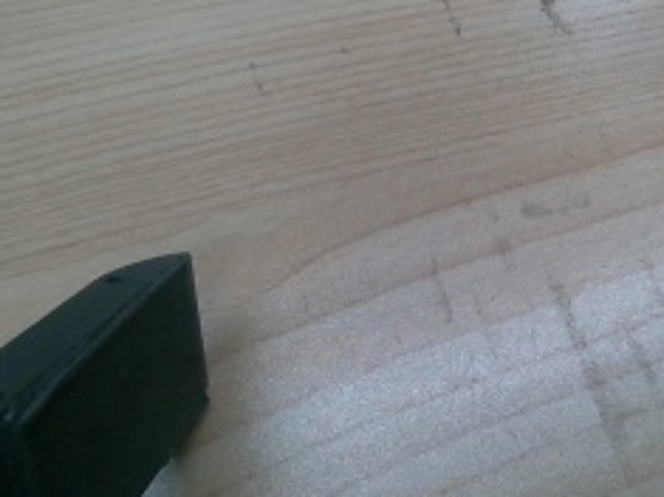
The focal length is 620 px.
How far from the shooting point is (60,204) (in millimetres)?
123

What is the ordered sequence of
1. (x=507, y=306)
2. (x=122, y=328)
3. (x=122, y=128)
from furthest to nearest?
(x=122, y=128) → (x=507, y=306) → (x=122, y=328)

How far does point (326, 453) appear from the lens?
95 millimetres

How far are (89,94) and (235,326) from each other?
61 millimetres

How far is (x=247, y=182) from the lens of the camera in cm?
11.9

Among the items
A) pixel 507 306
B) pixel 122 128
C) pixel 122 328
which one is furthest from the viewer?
pixel 122 128

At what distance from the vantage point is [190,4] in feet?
0.461

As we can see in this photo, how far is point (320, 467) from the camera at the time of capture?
0.310 feet

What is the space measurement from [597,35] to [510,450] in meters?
0.087

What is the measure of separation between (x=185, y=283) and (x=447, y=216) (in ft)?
0.154

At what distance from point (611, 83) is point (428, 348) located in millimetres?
66

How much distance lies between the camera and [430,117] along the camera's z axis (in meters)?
0.119

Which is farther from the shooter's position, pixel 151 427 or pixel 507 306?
pixel 507 306

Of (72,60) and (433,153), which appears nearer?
(433,153)

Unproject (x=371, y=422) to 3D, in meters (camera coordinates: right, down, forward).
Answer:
(0.006, 0.027, 0.096)

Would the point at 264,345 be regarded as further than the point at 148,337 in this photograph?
Yes

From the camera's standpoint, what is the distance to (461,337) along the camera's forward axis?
0.099m

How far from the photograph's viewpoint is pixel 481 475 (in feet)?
0.295

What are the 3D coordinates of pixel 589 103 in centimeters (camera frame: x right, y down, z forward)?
(5.1, -2.9, 11.4)

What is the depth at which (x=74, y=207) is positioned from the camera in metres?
0.122

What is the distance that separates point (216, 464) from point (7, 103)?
8.7 cm

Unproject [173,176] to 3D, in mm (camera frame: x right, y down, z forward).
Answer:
(-29, -14, 122)

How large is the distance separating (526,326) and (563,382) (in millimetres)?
11
